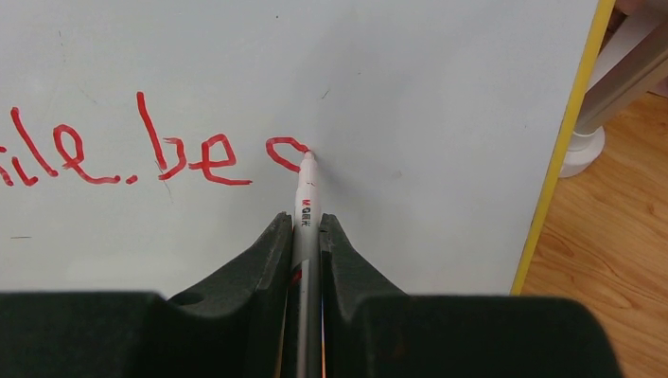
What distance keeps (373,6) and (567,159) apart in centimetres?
23.3

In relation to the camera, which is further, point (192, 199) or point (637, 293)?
point (637, 293)

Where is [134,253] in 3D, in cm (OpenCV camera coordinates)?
(-10.9, 3.5, 22.0)

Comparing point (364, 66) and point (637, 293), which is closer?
point (364, 66)

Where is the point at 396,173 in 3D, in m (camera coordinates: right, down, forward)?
(0.030, -0.007, 0.197)

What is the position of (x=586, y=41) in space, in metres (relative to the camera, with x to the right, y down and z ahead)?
(0.101, -0.059, 0.162)

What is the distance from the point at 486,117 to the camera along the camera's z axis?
7.11 inches

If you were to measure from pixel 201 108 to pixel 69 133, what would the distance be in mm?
62

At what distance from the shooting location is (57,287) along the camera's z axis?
0.23 metres

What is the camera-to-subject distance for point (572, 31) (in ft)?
0.53

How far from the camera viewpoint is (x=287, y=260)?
0.394 feet

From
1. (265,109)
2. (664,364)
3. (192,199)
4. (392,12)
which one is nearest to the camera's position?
(392,12)

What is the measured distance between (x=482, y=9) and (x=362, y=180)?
0.292 feet

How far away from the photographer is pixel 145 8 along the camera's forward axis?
14.9cm

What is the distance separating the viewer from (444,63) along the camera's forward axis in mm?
166

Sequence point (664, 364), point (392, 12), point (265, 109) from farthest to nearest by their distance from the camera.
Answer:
1. point (664, 364)
2. point (265, 109)
3. point (392, 12)

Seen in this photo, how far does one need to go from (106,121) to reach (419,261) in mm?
177

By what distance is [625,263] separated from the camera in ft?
1.04

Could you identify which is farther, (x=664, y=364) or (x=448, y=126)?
(x=664, y=364)

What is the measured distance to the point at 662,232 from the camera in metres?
0.33

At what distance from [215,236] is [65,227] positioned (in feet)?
0.26

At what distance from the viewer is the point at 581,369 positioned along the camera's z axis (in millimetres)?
31

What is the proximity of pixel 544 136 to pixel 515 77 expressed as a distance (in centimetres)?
3.5
